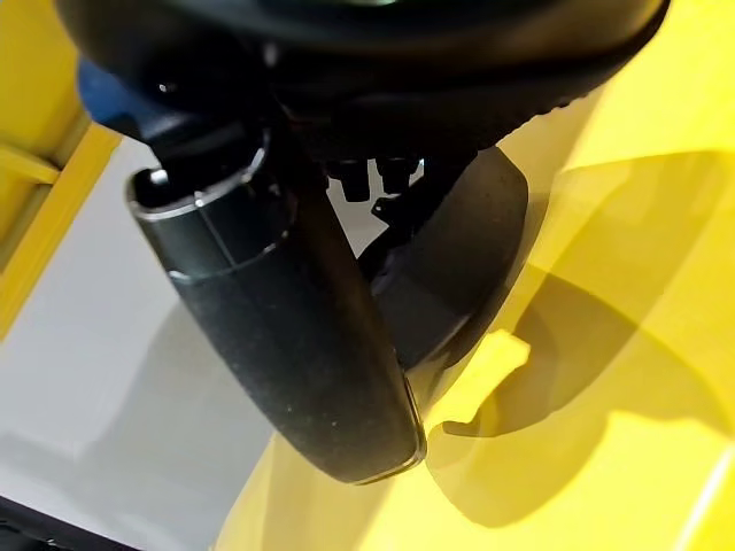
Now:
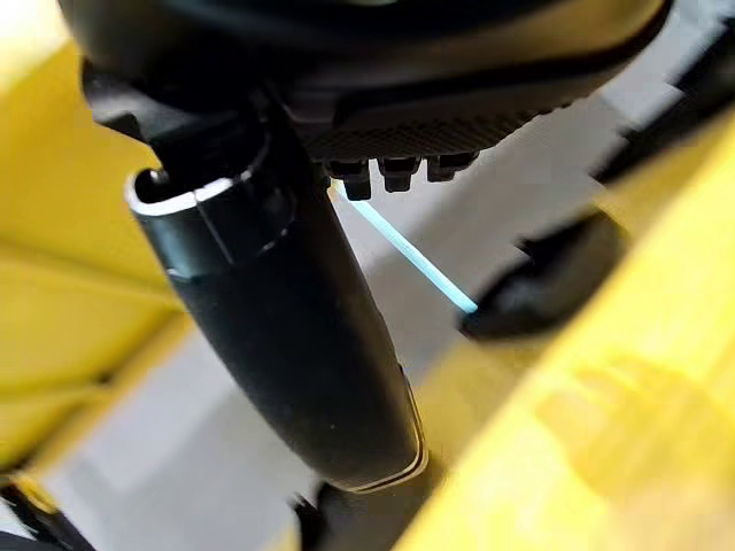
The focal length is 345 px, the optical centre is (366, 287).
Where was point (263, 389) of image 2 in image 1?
on the gripper
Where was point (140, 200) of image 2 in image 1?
on the gripper
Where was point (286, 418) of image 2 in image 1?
on the gripper
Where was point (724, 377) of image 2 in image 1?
out of view
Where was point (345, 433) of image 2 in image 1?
on the gripper
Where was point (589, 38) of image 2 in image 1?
on the gripper
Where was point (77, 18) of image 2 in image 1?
on the gripper
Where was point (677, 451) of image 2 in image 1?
out of view
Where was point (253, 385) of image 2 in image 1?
on the gripper
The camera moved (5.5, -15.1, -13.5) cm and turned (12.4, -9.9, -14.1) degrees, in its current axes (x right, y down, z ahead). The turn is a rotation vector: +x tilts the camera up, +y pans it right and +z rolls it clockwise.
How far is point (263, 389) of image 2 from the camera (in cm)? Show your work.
Same point in image 1: it moves with the camera, so can't triangulate
Depth by eye ≈ 6.6 cm
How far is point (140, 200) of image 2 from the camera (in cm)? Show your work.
Same point in image 1: it moves with the camera, so can't triangulate
Depth by eye ≈ 5.1 cm
